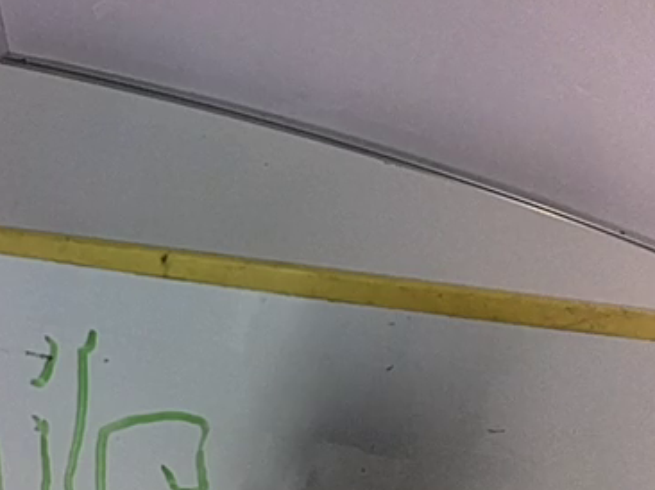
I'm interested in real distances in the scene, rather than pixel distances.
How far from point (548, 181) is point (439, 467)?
1.340 ft

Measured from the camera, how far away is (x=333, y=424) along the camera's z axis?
0.444ft

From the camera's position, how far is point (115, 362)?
138mm

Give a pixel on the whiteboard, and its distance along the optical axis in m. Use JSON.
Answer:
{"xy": [482, 419], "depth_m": 0.132}

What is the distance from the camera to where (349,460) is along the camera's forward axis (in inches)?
5.33

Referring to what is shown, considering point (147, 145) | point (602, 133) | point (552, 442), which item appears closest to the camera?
point (552, 442)

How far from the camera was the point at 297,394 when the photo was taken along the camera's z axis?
0.445ft

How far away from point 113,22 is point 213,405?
1.756 feet

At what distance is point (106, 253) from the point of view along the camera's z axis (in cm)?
13.7

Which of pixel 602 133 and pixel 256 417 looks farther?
pixel 602 133

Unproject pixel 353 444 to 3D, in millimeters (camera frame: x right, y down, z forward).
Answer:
(7, 45, 135)

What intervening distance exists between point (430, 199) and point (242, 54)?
0.219m

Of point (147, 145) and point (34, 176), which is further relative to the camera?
point (147, 145)

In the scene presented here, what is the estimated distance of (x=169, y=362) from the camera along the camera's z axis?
0.137 metres

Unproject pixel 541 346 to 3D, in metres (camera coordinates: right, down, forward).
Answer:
(0.048, 0.022, 0.131)

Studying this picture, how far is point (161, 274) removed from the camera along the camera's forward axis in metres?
0.136

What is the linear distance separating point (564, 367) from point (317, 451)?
0.059 metres

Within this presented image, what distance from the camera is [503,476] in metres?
0.131
